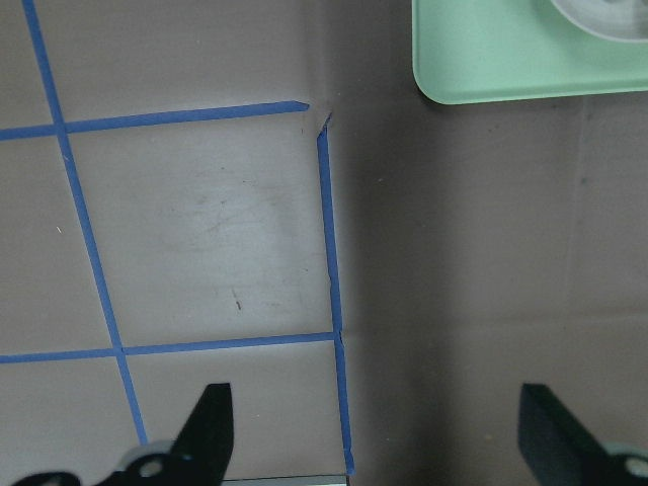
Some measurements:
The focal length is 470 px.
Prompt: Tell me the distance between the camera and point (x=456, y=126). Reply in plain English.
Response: Along the camera's viewing axis, point (x=456, y=126) is 436 millimeters out.

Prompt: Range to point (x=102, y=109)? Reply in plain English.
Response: The image puts point (x=102, y=109) at a depth of 431 millimeters.

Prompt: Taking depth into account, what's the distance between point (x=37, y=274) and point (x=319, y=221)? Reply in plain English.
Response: Point (x=37, y=274) and point (x=319, y=221) are 297 millimeters apart.

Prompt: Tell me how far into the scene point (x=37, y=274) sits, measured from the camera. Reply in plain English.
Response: From the lens, point (x=37, y=274) is about 483 millimeters away.

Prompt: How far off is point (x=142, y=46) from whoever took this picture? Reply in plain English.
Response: Measured from the camera, point (x=142, y=46) is 413 millimeters away.

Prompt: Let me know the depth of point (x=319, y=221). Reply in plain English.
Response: Point (x=319, y=221) is at a depth of 465 millimeters.

